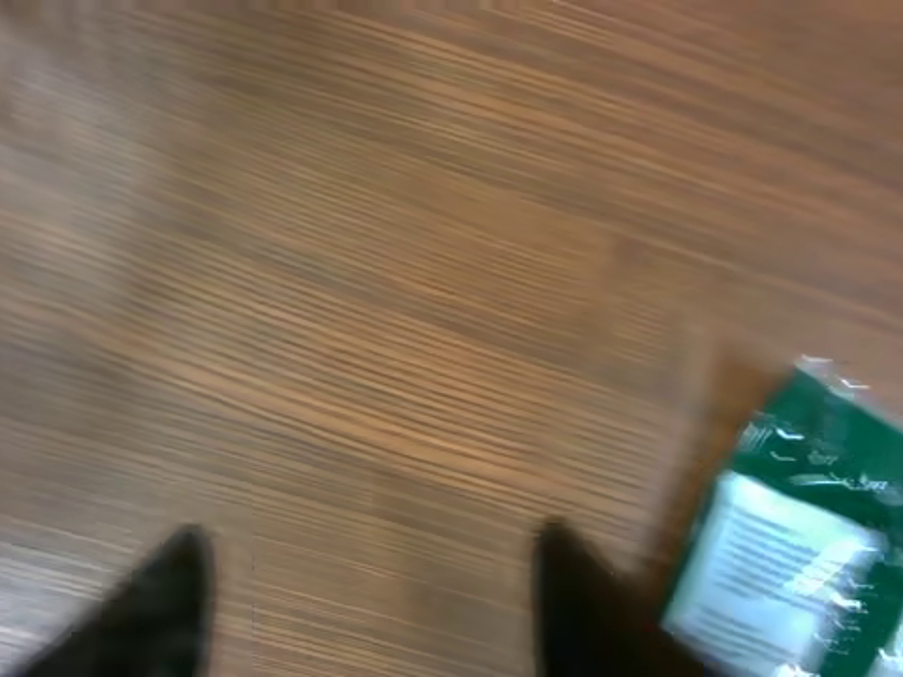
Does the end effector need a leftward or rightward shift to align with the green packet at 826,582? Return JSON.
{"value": "right"}

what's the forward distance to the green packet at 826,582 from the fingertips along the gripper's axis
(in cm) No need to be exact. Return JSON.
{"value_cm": 8}

